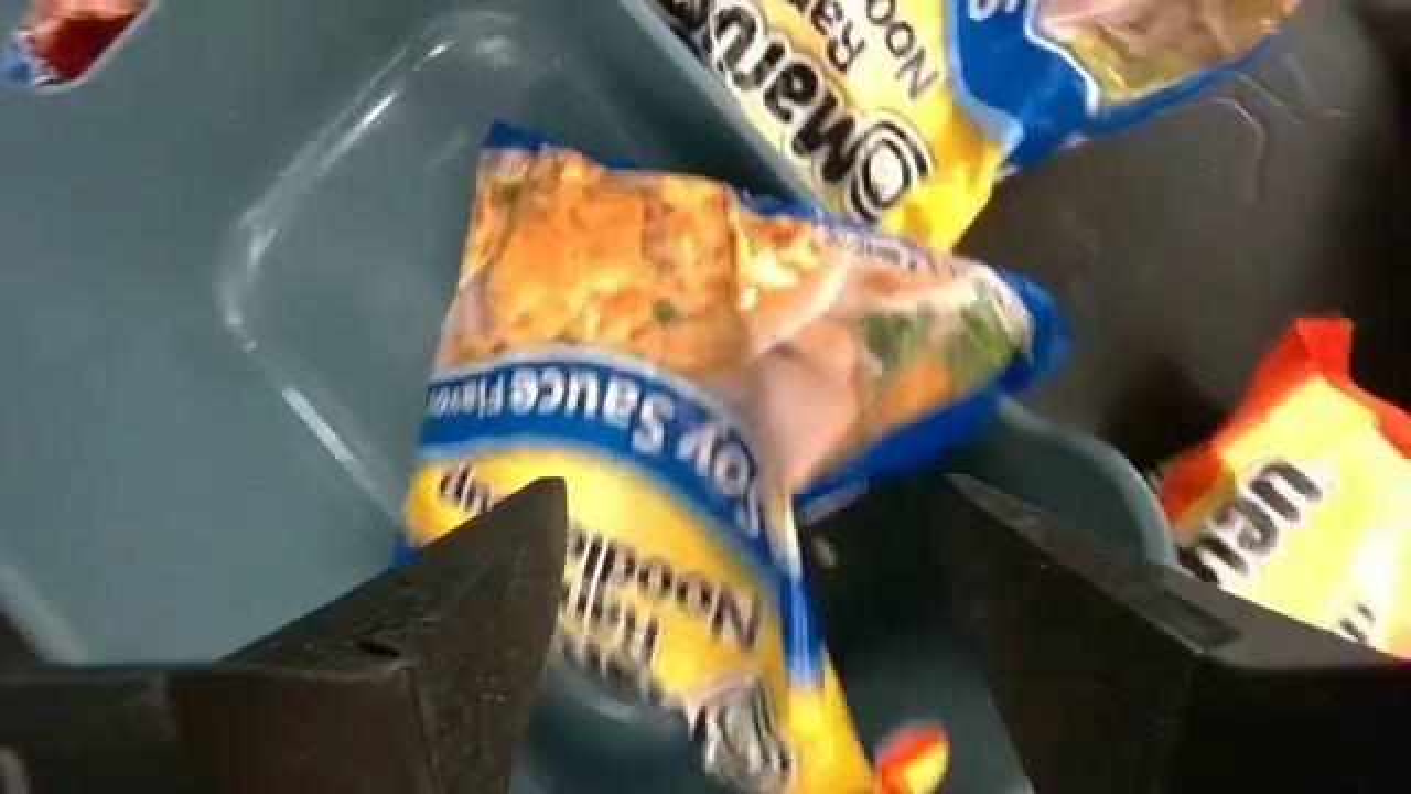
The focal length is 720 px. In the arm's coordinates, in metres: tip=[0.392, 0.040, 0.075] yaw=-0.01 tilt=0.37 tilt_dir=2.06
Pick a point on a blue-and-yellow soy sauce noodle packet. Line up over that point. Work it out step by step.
Blue-and-yellow soy sauce noodle packet: pixel (706, 420)
Going straight down, the gripper lands at: (769, 516)
Offset right in the image ~ -0.010 m
Offset up in the image ~ 0.014 m
Image right, in the arm's axes = (cos(yaw), sin(yaw)) = (cos(-0.01), sin(-0.01)) = (1.000, -0.010)
Image up, in the arm's axes = (-sin(yaw), cos(yaw)) = (0.010, 1.000)
Move = offset right * image right + offset up * image up = -0.010 * (1.000, -0.010) + 0.014 * (0.010, 1.000) = (-0.010, 0.014) m
Target = tip + move = (0.392, 0.040) + (-0.010, 0.014) = (0.382, 0.054) m
Length of the move = sqrt((-0.010)**2 + 0.014**2) = 0.017 m
Lined up already (within 0.02 m)? 0.017 < 0.02, so yes
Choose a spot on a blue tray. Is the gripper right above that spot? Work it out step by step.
Blue tray: pixel (267, 331)
Going straight down, the gripper lands at: (769, 516)
Offset right in the image ~ -0.135 m
Offset up in the image ~ 0.032 m
Image right, in the arm's axes = (cos(yaw), sin(yaw)) = (cos(-0.01), sin(-0.01)) = (1.000, -0.010)
Image up, in the arm's axes = (-sin(yaw), cos(yaw)) = (0.010, 1.000)
Move = offset right * image right + offset up * image up = -0.135 * (1.000, -0.010) + 0.032 * (0.010, 1.000) = (-0.135, 0.033) m
Target = tip + move = (0.392, 0.040) + (-0.135, 0.033) = (0.257, 0.073) m
Length of the move = sqrt((-0.135)**2 + 0.033**2) = 0.139 m
Lined up (within 0.02 m)? 0.139 >= 0.02, so no
